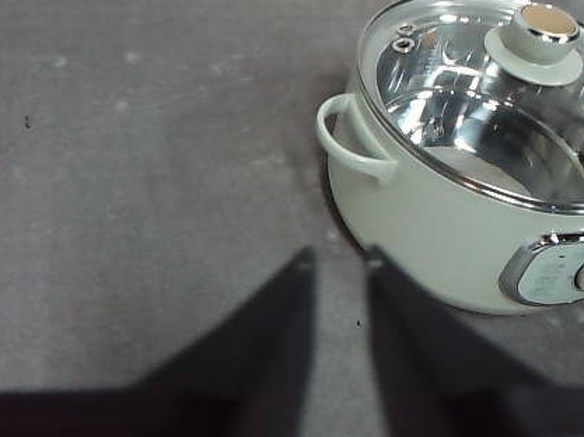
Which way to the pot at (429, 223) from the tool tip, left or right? right
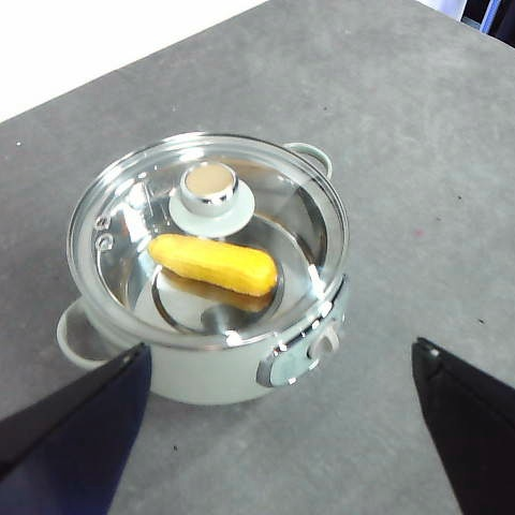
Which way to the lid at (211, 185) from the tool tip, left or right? left
